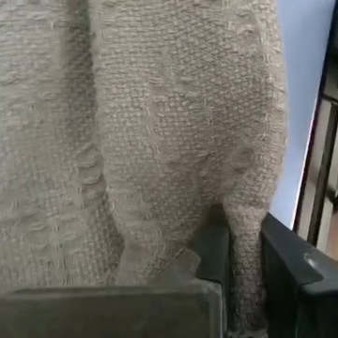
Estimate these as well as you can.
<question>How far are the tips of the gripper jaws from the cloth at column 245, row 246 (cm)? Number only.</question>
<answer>2.5</answer>
